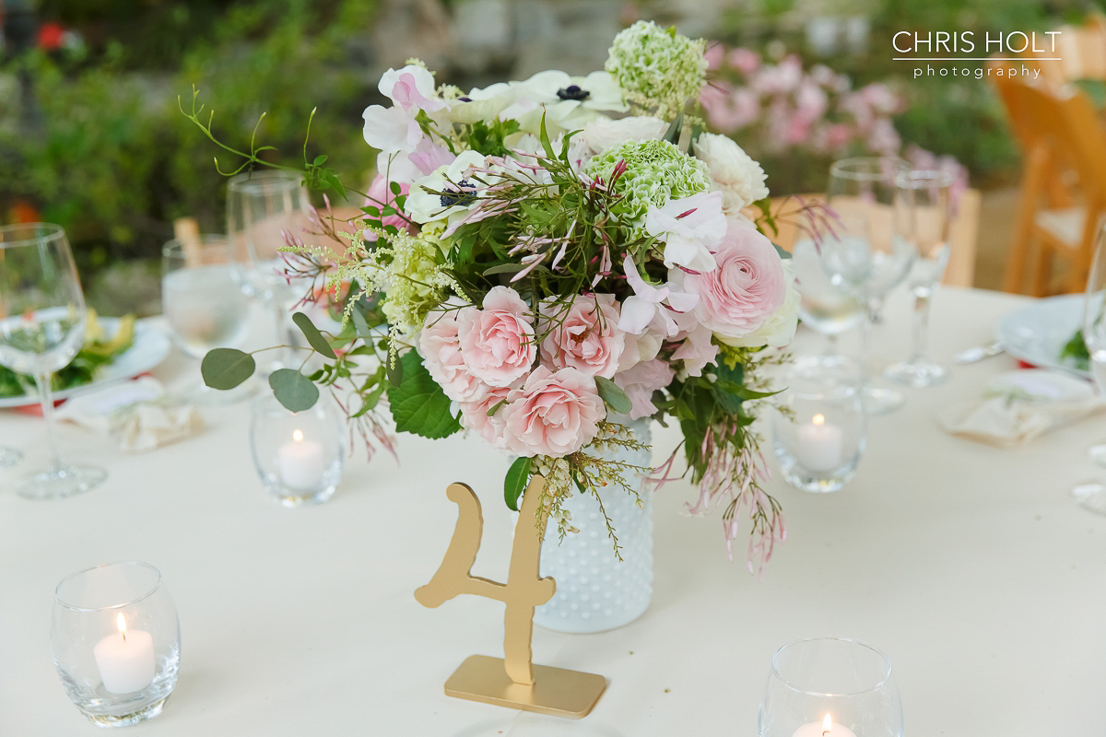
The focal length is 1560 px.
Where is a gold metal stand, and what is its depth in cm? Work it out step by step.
Pixel: (516, 616)
Opposite edges: (464, 484), (538, 712)
Span in the image = sqrt((538 - 464)^2 + (712 - 484)^2) = 240 px
Actual span: about 14.5 cm
Depth = focal length * actual span / span in the image = 1560 * 14.5 / 240 = 94.2 cm
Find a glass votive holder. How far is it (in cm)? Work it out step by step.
Pixel: (116, 642)
Opposite edges: (109, 564), (123, 726)
Span in the image = sqrt((123 - 109)^2 + (726 - 564)^2) = 163 px
Actual span: about 9.6 cm
Depth = focal length * actual span / span in the image = 1560 * 9.6 / 163 = 91.9 cm
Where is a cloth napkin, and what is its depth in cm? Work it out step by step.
Pixel: (134, 415)
Opposite edges: (59, 408), (203, 423)
Span in the image = sqrt((203 - 59)^2 + (423 - 408)^2) = 145 px
Actual span: about 12.0 cm
Depth = focal length * actual span / span in the image = 1560 * 12.0 / 145 = 129.1 cm
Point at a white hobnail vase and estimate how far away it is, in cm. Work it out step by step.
Pixel: (594, 555)
Opposite edges: (574, 633), (647, 419)
Span in the image = sqrt((647 - 574)^2 + (633 - 419)^2) = 226 px
Actual span: about 14.5 cm
Depth = focal length * actual span / span in the image = 1560 * 14.5 / 226 = 100.1 cm
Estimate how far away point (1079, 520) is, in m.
1.112
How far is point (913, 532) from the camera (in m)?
1.106
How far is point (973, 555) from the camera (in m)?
1.074
